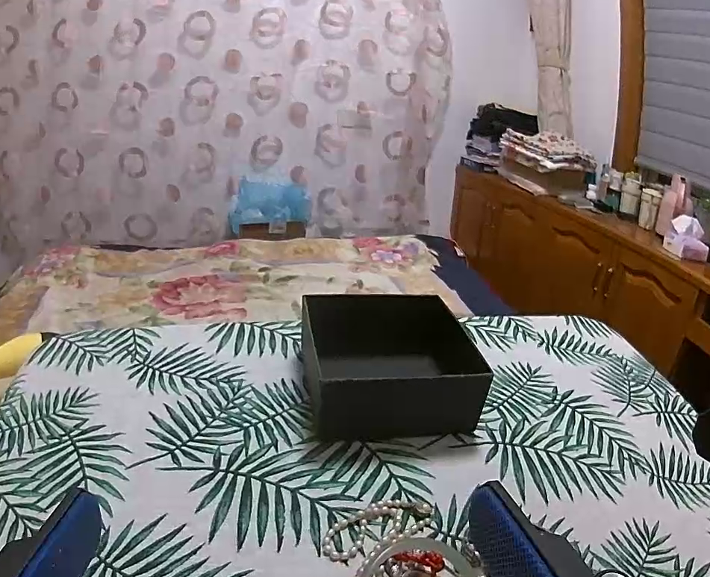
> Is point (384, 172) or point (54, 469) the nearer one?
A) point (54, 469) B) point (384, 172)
A
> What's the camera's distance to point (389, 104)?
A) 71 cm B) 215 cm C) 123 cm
B
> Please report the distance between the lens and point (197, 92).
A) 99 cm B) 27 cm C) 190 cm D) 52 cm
C
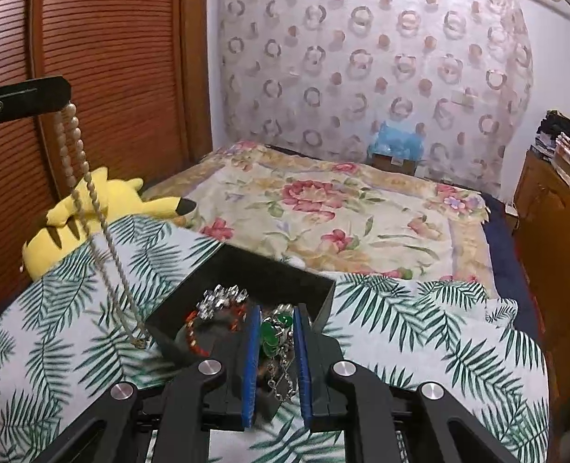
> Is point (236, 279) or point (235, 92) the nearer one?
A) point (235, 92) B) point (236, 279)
B
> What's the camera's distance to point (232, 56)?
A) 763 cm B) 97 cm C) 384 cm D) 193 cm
D
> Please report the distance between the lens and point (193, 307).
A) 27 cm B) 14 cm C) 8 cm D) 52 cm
A
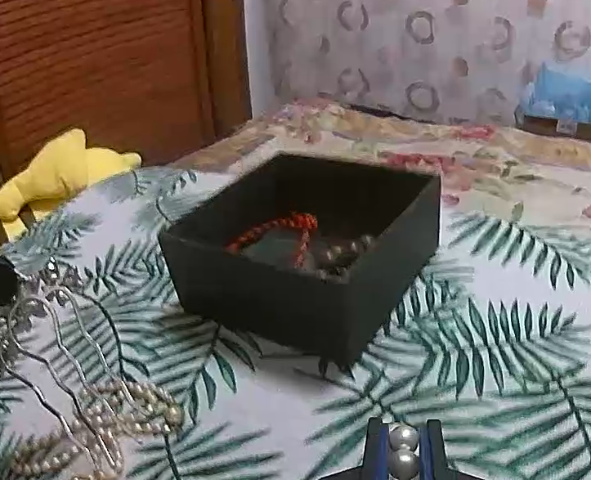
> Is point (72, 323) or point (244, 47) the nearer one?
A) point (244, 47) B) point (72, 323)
B
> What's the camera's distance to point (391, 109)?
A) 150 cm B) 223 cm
B
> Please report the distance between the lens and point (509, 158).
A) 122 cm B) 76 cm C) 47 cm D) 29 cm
A
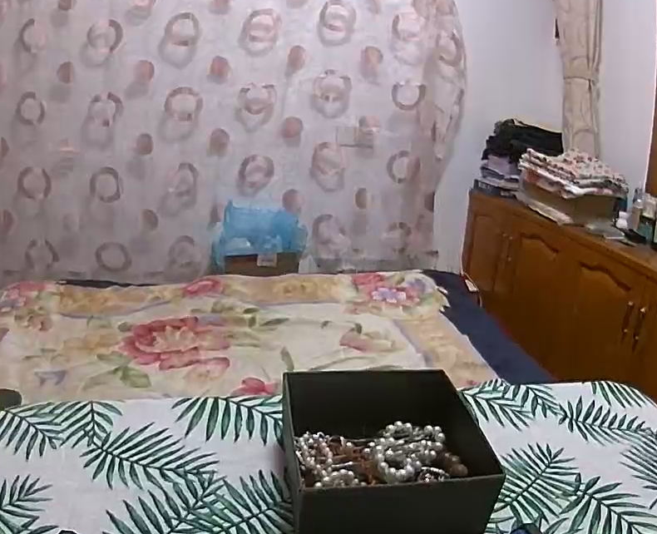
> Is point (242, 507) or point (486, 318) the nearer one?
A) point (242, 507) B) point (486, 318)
A
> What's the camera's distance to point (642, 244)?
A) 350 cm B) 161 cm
B
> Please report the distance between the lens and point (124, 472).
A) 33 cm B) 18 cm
A
